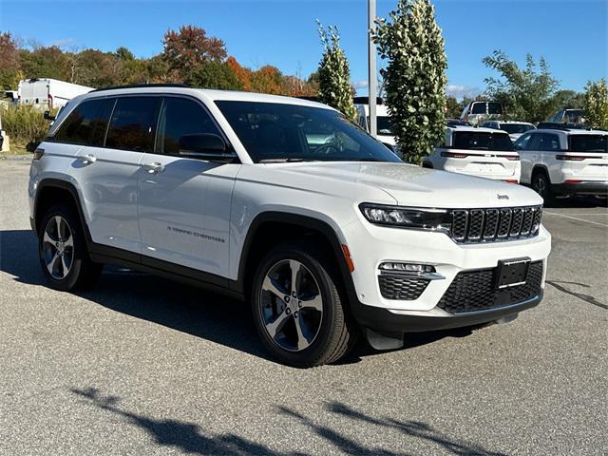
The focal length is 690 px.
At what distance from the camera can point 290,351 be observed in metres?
4.48

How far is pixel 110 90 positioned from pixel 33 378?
3.03 meters

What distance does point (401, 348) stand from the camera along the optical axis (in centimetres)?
493

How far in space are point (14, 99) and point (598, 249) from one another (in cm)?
3584

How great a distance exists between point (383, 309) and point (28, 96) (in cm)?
3691

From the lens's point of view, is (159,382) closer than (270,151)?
Yes

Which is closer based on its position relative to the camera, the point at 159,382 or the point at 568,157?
the point at 159,382

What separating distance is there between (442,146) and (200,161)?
9.74 metres

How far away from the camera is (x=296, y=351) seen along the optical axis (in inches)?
175

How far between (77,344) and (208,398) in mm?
1432

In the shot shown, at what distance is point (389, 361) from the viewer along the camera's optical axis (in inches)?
183

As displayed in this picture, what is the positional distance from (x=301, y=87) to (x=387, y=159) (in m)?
46.2

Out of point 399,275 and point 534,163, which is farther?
point 534,163

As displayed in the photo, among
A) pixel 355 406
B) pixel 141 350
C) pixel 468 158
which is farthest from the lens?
pixel 468 158

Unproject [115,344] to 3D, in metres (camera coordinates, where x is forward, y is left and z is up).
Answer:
(4.91, 1.35, -0.83)

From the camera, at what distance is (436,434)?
3553 mm

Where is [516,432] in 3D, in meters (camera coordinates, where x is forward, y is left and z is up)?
(3.59, -1.11, -1.07)

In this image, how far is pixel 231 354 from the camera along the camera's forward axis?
15.5 feet

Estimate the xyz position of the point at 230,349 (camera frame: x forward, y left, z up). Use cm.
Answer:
(484, 52, -86)

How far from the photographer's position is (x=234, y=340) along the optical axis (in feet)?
16.6

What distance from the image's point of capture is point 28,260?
7.81 m

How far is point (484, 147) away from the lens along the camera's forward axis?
1414cm

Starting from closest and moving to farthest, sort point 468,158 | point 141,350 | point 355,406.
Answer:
point 355,406
point 141,350
point 468,158
